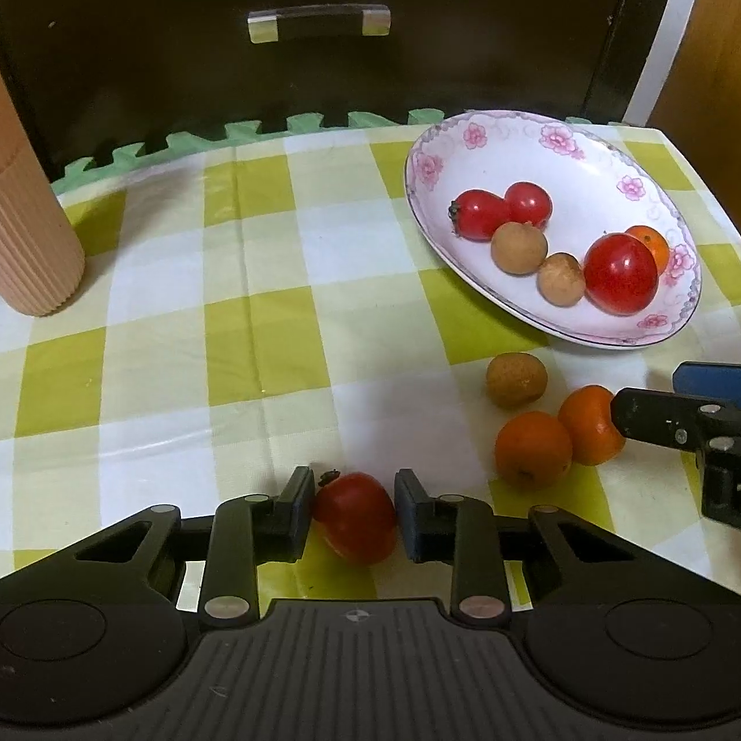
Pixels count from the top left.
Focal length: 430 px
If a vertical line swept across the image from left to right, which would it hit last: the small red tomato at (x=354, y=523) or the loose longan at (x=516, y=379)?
The loose longan.
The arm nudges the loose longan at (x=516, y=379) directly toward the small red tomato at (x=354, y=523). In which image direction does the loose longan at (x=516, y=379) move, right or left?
Left.
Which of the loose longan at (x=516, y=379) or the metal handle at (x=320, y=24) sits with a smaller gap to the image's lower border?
The loose longan.
